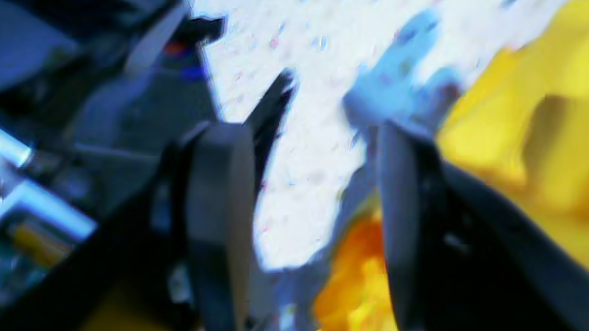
Q1. Point (546, 75) vs point (194, 279), which is nearer the lens?
A1. point (194, 279)

Q2. Please determine how far apart point (332, 210) and point (546, 75) are. [cm] Number only.
A2. 17.0

Q3. Quick one: depth of point (332, 210) in cm? Number only.
A3. 36.2

Q4. Need the closer of point (334, 184) and point (420, 157) to the camera.
A4. point (420, 157)

Q5. What's the depth of point (360, 118) in this frame in cm? Number only.
A5. 35.7

Q6. Quick sanity check: point (269, 43) more than 90cm out from the camera? Write 1 for yes and 0 for no.
A6. 0

